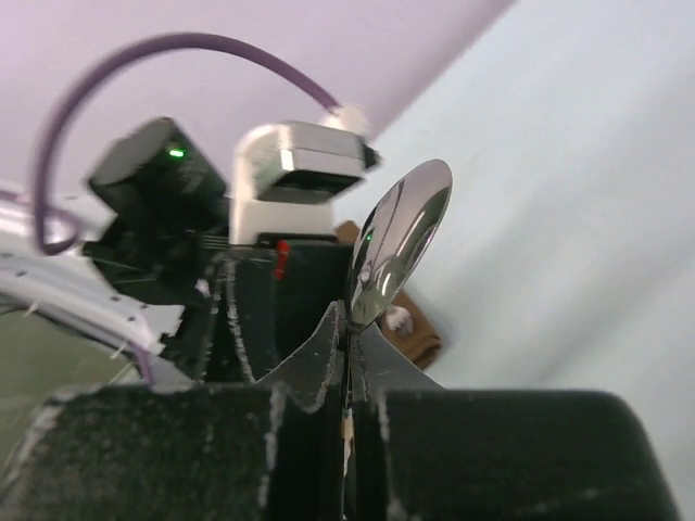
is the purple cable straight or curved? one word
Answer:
Curved
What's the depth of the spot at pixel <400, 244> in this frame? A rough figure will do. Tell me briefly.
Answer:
It's about 133 millimeters away.
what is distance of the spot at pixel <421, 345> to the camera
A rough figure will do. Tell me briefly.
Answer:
412 millimeters, roughly.
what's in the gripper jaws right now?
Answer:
a shiny metal spoon
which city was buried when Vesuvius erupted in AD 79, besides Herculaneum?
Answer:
Pompeii
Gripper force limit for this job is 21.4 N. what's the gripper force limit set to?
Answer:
21.4 N
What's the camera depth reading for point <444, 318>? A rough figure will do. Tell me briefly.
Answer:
Its depth is about 445 millimeters.
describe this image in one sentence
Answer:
A dark two-finger gripper holds a shiny metal spoon over a pale surface, with black and white robot hardware and a purple cable behind it.
